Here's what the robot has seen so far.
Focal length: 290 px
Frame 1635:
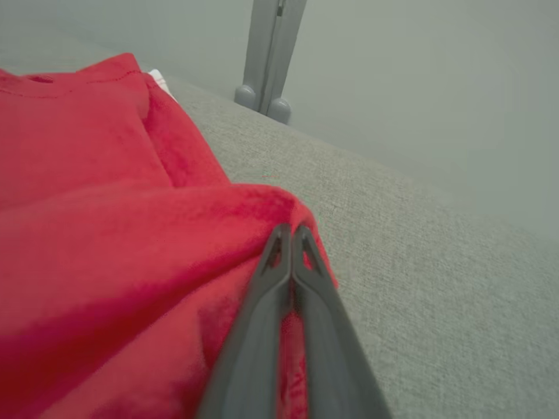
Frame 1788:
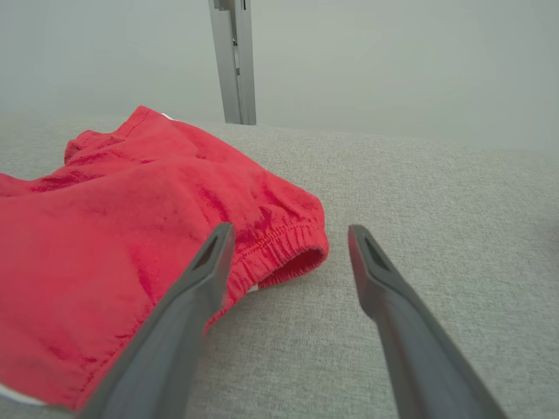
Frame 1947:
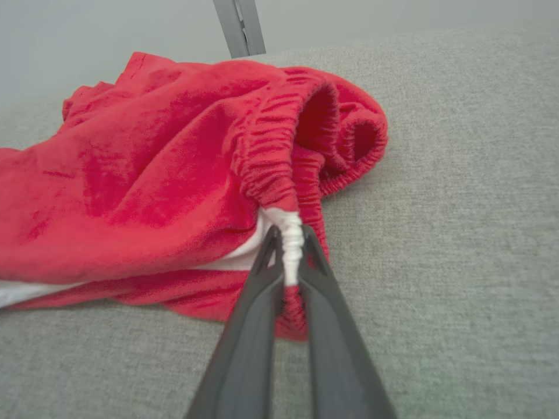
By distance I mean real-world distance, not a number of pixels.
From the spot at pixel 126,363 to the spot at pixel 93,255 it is 43mm.
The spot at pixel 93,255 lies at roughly 111mm from the camera.
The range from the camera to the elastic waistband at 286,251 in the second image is 149mm.
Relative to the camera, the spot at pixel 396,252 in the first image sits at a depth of 187mm.
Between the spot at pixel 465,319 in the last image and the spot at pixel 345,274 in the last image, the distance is 43mm.
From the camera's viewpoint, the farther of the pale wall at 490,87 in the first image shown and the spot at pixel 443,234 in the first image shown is the pale wall at 490,87 in the first image shown.
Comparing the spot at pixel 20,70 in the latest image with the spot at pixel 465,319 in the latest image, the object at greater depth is the spot at pixel 20,70 in the latest image.
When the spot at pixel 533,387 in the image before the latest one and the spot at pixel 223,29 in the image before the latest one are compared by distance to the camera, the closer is the spot at pixel 533,387 in the image before the latest one.
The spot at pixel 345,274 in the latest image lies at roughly 113mm from the camera.
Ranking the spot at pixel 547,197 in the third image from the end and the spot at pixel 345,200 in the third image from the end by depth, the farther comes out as the spot at pixel 547,197 in the third image from the end.
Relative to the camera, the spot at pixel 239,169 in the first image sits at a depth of 203mm.
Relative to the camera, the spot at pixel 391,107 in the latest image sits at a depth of 178mm.
